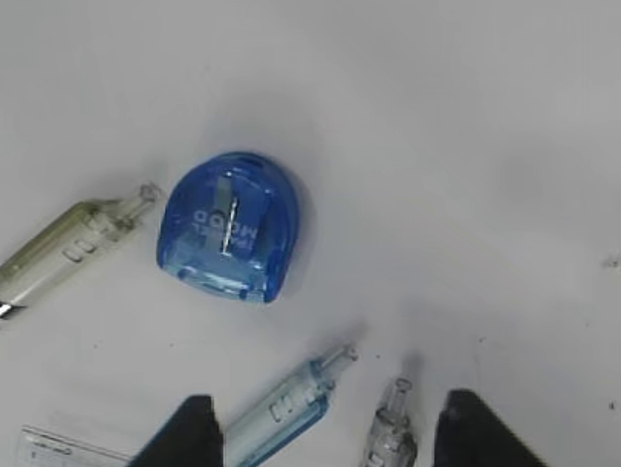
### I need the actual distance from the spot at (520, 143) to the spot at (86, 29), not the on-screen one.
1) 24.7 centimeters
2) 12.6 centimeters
2

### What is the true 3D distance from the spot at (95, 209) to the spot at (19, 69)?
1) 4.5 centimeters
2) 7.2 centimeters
1

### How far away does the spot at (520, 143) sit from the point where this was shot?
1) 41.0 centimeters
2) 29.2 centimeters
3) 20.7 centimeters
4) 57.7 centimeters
3

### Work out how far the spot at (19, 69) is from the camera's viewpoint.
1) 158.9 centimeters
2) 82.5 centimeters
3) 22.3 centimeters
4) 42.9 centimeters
3

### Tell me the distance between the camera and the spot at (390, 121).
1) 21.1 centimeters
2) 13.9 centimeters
1

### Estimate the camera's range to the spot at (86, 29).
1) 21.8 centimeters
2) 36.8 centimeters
1

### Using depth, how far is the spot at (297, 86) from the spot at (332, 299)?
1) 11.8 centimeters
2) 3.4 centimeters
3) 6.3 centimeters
3

